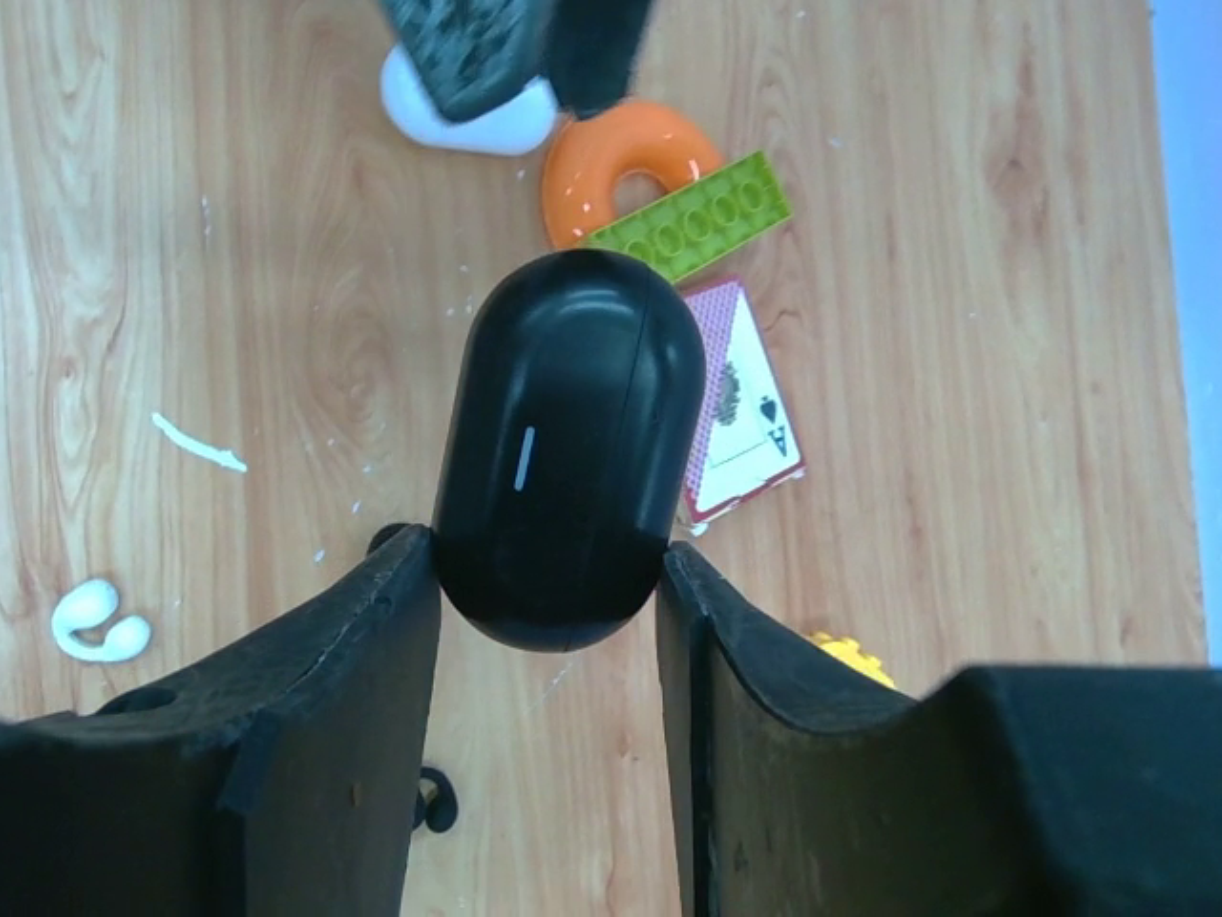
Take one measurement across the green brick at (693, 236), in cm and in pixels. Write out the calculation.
Actual size ≈ 3.1 cm
Opposite edges: (672, 194), (708, 263)
Size in pixels = √((708 - 672)² + (263 - 194)²) = 78 px
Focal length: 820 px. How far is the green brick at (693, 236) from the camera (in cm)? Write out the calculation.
Distance = focal length · actual size / size in pixels = 820 · 3.1 / 78 = 32.6 cm
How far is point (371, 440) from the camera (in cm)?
29.8
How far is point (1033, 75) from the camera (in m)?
0.482
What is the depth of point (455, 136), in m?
0.302
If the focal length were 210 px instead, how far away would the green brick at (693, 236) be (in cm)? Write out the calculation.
Distance = focal length · actual size / size in pixels = 210 · 3.1 / 78 = 8.3 cm
